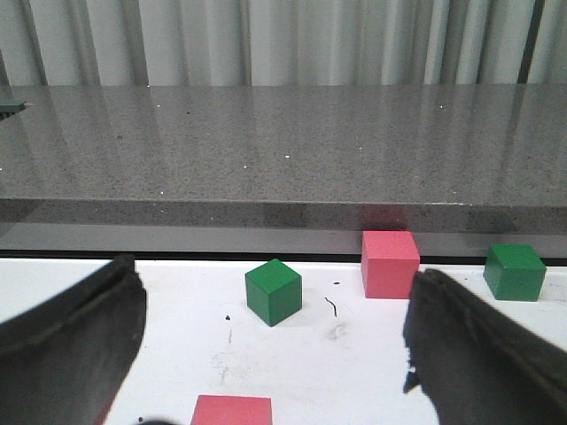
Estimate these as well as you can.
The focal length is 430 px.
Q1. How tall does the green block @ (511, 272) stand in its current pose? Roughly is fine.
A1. Its top is 49 mm up.

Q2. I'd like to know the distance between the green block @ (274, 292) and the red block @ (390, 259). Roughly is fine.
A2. About 141 mm apart.

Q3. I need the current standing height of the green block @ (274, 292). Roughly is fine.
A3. Its top is 49 mm up.

